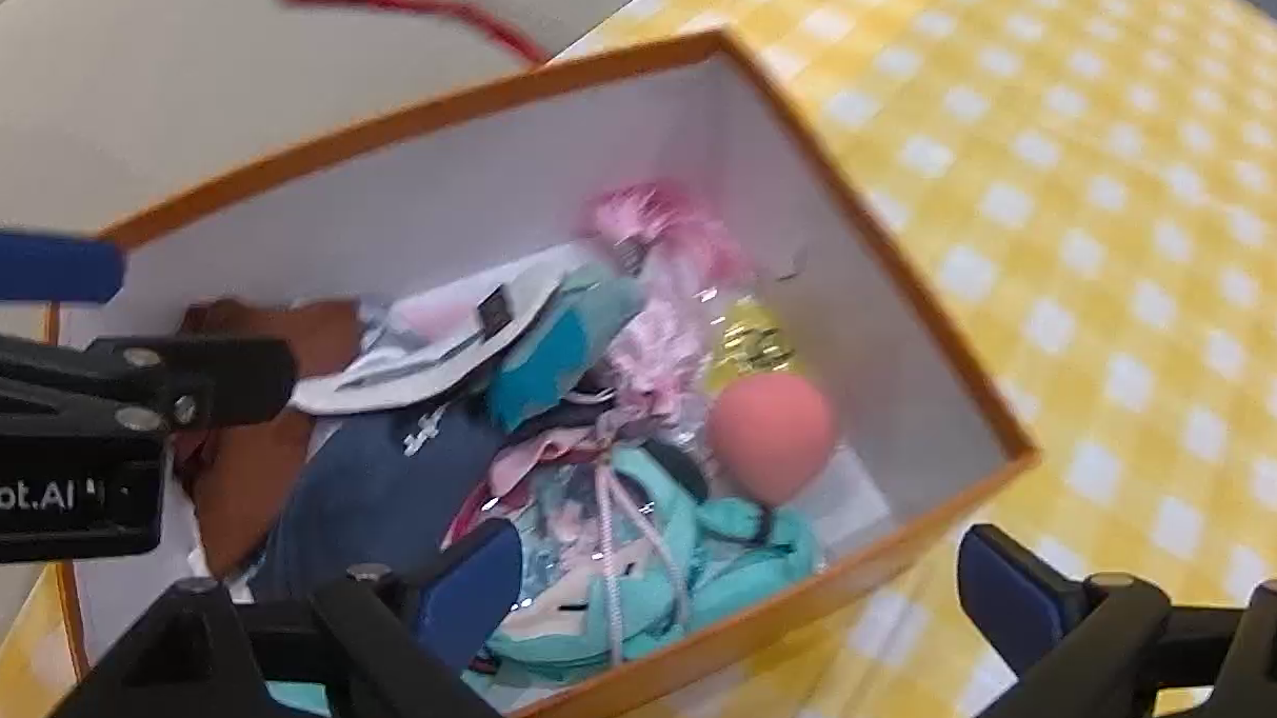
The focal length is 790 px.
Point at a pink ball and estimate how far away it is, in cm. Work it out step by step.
Position in the image: (769, 424)
Edges: (729, 385), (815, 477)
Span in pixels = √((815 - 729)² + (477 - 385)²) = 126 px
Real span ≈ 4.9 cm
Depth = focal length · real span / span in pixels = 790 · 4.9 / 126 = 30.7 cm
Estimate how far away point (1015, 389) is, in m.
0.38
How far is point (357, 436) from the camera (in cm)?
26.4
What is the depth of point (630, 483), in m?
0.29
